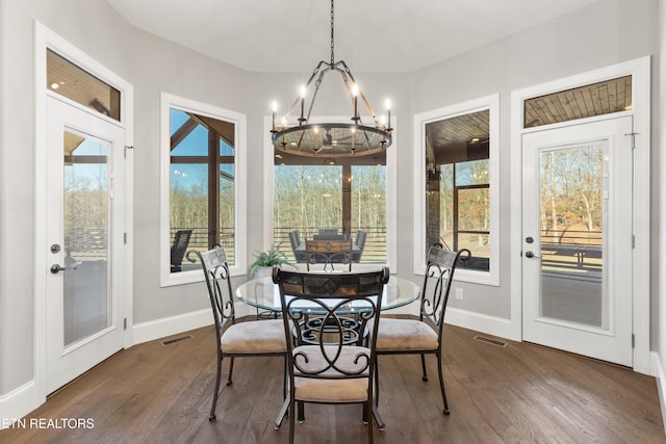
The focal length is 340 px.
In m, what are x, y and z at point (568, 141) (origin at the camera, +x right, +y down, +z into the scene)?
(2.15, -0.73, 3.08)

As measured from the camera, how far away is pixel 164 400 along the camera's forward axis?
7.45 ft

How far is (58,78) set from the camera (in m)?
2.43

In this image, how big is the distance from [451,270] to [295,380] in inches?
47.7

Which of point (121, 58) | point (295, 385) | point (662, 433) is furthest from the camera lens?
point (121, 58)

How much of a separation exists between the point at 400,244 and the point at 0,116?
12.4ft

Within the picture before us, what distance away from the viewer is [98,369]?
2744mm

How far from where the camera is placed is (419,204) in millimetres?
4211

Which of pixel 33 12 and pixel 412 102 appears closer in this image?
pixel 33 12

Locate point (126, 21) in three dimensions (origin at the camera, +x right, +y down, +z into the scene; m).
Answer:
(-1.94, -1.89, 3.17)

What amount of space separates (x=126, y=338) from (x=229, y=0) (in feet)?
10.6

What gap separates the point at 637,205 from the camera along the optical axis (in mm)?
2734

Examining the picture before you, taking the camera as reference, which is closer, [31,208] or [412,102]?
[31,208]

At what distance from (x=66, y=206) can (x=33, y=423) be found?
144cm

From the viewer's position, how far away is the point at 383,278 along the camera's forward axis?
5.08 ft

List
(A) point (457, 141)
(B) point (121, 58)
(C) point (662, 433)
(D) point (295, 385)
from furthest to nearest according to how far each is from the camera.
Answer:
(A) point (457, 141) → (B) point (121, 58) → (C) point (662, 433) → (D) point (295, 385)

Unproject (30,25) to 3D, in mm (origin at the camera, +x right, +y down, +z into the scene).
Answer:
(-1936, -1260, 2156)

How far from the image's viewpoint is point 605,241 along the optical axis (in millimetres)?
2920

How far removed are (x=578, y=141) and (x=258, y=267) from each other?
3416mm

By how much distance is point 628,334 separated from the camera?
9.12ft

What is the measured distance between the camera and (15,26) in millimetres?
2049

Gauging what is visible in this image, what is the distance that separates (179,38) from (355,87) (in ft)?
7.84

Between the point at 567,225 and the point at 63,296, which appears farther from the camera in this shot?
the point at 567,225
